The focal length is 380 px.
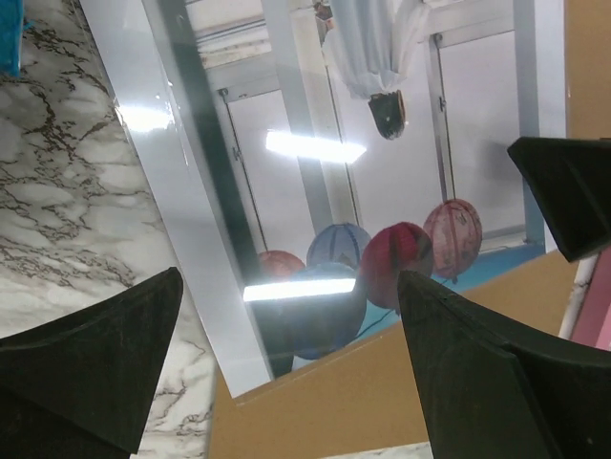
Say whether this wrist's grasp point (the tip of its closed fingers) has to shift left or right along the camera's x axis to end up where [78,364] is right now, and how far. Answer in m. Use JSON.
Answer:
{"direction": "left", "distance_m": 0.044}

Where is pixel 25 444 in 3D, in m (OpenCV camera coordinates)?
(-0.052, 0.039, 0.068)

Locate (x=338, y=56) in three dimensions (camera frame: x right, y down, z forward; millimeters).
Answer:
(18, -103, 216)

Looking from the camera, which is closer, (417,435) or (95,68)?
(95,68)

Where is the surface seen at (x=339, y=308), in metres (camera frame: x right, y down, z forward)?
(0.021, 0.050, 0.252)

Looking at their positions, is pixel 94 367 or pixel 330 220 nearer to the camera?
pixel 94 367

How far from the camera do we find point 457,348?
0.305ft

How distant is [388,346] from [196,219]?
0.539ft

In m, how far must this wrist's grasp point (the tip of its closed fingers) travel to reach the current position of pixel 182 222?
0.091

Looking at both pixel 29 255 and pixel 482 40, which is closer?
pixel 29 255

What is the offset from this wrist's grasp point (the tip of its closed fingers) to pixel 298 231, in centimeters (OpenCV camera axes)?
(0.0, -2.0, 8.4)

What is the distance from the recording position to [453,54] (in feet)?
0.783

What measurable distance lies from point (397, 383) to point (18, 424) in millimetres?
264

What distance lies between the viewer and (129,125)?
189 mm

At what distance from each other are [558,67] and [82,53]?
30.8 centimetres

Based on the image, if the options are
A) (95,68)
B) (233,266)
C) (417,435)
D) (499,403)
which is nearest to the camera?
(499,403)

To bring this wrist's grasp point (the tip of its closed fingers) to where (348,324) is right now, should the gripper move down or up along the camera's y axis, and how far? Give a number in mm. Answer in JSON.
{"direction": "down", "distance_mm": 44}

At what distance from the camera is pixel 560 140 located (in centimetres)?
20.2

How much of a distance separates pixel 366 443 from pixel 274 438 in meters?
0.077

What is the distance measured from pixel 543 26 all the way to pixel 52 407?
33.8 cm

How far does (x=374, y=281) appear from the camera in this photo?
256 mm

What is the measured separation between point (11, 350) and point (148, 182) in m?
0.138

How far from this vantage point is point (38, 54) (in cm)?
16.9

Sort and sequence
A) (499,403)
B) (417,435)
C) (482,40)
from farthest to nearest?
(417,435) → (482,40) → (499,403)

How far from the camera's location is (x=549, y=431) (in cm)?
6.2

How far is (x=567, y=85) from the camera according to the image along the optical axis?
0.917ft

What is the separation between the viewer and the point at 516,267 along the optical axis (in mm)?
301
